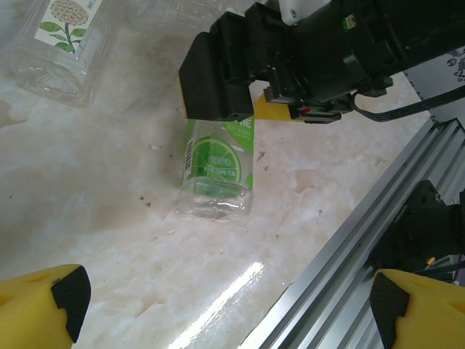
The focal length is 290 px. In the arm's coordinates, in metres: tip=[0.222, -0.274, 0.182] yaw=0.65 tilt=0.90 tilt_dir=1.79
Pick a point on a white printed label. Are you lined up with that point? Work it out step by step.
White printed label: at (67, 19)
Where the gripper would land if lowered straight down: (135, 278)
Gap right in the image: about -0.079 m
Gap up in the image: about 0.177 m
Image right, in the arm's axes = (cos(yaw), sin(yaw)) = (cos(0.65), sin(0.65)) = (0.796, 0.605)
Image up, in the arm's axes = (-sin(yaw), cos(yaw)) = (-0.605, 0.796)
Move = gap right * image right + gap up * image up = -0.079 * (0.796, 0.605) + 0.177 * (-0.605, 0.796) = (-0.170, 0.093) m
New position = tip + move = (0.222, -0.274) + (-0.170, 0.093) = (0.052, -0.181) m
Distance to move = sqrt((-0.170)^2 + 0.093^2) = 0.194 m
Lined up (within 0.02 m)? 0.194 >= 0.02, so no
